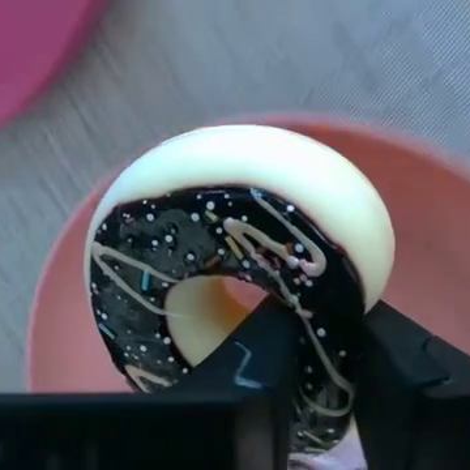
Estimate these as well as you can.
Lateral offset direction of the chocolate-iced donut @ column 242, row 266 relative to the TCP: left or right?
Left.
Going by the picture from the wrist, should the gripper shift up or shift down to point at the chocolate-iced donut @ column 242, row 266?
Up.
